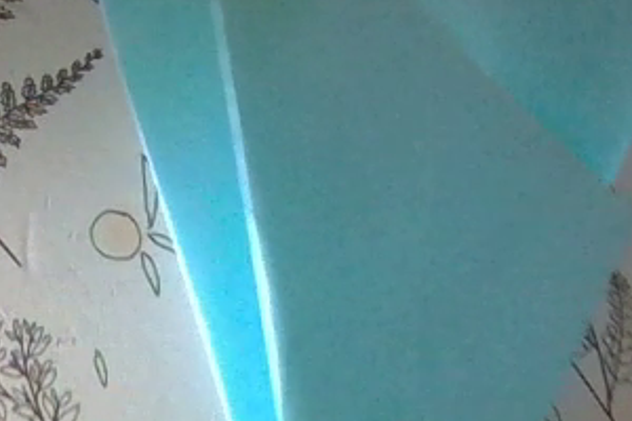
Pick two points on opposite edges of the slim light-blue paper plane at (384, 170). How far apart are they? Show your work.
True size ≈ 8.9 cm
Opposite edges: (120, 68), (616, 261)
Size in the image = sqrt((616 - 120)^2 + (261 - 68)^2) = 532 px
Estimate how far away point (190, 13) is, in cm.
13.8
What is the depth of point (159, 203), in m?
0.14
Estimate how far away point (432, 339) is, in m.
0.12
